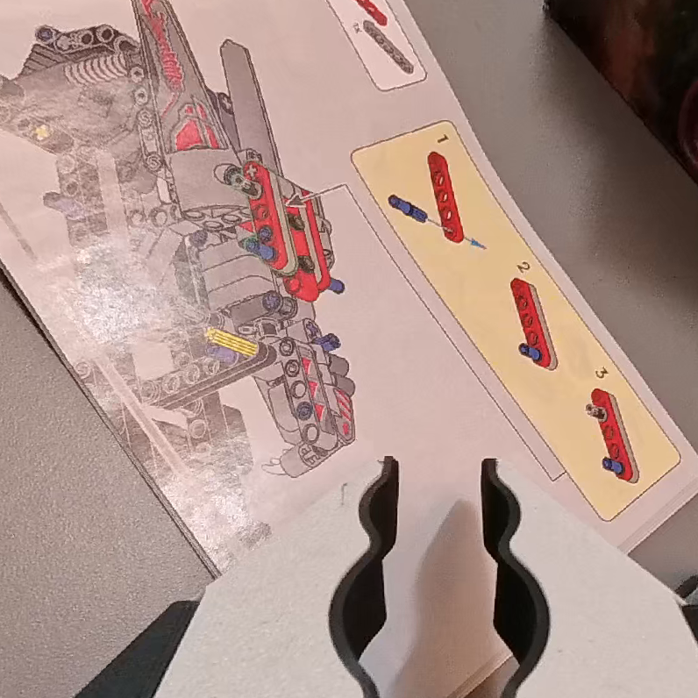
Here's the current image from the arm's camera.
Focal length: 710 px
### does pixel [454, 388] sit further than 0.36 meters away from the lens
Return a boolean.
false

